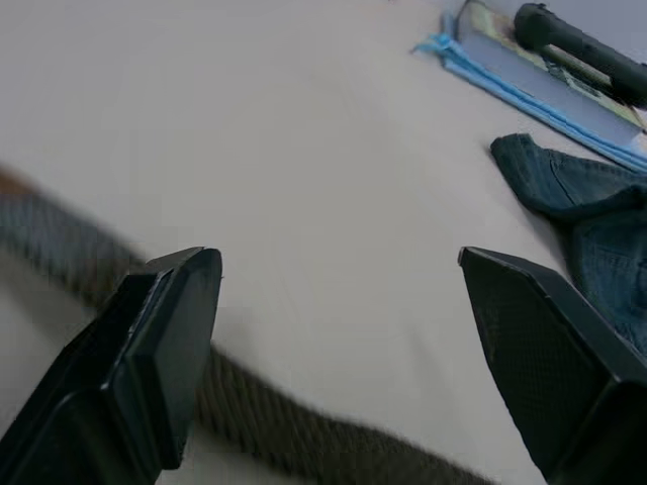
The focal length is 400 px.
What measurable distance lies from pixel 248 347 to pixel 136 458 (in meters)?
0.065

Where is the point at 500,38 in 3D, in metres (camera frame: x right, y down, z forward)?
(0.195, -0.219, 0.421)

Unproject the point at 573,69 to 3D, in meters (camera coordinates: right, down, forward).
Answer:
(0.296, -0.202, 0.455)

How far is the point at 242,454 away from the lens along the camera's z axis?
9.9cm

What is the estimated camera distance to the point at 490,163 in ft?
0.922

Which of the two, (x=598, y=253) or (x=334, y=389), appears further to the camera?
(x=598, y=253)

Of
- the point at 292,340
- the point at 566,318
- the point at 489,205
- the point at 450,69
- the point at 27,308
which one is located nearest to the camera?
the point at 566,318

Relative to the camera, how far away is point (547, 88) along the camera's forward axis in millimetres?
426

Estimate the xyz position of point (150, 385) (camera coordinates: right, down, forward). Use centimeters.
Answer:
(-2.6, 2.2, 6.0)

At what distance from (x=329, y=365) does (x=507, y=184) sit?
0.206 m

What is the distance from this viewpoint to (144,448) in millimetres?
62

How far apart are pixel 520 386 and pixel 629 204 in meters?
0.244

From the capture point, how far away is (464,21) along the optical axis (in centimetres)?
44.2

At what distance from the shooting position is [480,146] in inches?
11.49

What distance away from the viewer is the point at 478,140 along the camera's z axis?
0.969ft

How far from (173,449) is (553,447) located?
0.063m

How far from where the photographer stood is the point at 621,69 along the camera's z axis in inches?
17.80

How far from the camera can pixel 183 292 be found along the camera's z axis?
7.0 cm

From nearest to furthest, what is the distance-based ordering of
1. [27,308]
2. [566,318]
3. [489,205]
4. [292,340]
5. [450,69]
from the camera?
1. [566,318]
2. [27,308]
3. [292,340]
4. [489,205]
5. [450,69]

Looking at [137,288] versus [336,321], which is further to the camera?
[336,321]

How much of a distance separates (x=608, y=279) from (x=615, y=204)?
5.3 centimetres

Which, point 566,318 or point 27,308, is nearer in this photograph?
point 566,318

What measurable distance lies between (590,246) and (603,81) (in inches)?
13.30
